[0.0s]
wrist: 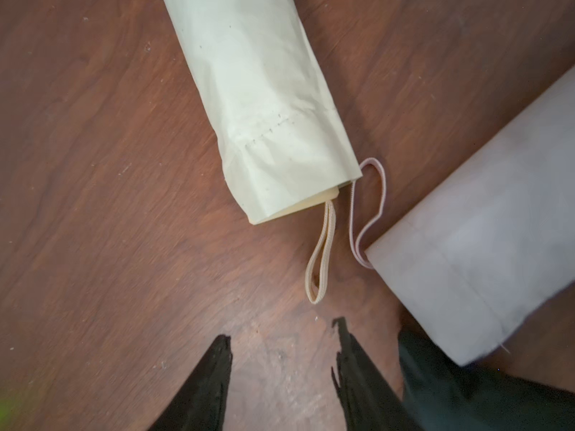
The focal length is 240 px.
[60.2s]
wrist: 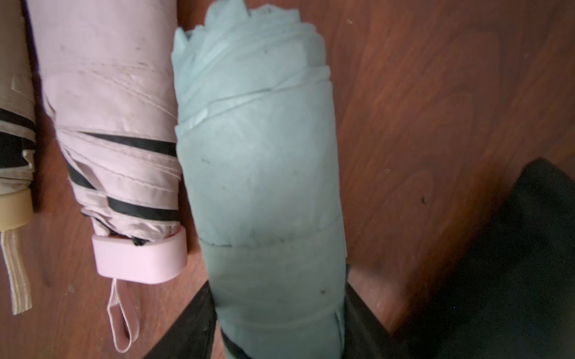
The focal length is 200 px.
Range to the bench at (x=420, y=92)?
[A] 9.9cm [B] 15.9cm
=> A
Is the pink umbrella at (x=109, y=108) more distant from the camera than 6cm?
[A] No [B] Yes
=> B
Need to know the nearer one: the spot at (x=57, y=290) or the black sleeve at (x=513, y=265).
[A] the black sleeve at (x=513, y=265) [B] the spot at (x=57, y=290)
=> A
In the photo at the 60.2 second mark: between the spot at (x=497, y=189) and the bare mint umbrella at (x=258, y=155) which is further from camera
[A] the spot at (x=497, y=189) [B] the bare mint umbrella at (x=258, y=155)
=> A
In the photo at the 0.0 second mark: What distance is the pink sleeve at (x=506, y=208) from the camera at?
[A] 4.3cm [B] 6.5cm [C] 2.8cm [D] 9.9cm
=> D
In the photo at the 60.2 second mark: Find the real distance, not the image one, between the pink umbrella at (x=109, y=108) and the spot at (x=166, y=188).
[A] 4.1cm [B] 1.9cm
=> A
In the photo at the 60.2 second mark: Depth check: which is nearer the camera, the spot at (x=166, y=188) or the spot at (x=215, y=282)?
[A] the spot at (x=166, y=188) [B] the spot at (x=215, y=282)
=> B
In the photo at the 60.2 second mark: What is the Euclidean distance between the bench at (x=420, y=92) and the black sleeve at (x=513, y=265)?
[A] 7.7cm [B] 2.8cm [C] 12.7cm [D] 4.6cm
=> A
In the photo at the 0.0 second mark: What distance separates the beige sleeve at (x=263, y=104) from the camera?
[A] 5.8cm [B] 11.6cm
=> B
